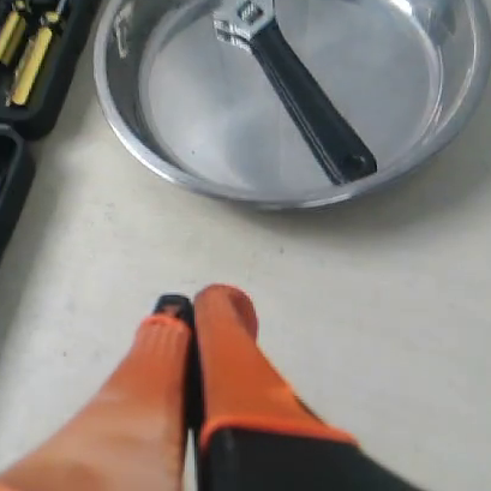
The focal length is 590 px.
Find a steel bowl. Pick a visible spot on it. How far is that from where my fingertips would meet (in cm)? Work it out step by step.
Where the fingertips would meet: pixel (193, 335), depth ≈ 12.0 cm
Steel bowl: pixel (383, 16), depth ≈ 38.6 cm
Forward = object depth - fingertip depth = 38.6 - 12.0 = 26.6 cm
Right of the fingertips ≈ 12.2 cm
Down from the fingertips ≈ -13.7 cm
Distance = √(forward² + right² + down²) = √(26.6² + 12.2² + (-13.7)²) = 32.3 cm
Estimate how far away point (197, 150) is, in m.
0.36
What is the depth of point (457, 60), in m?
0.33
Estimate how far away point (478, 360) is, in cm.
28.2
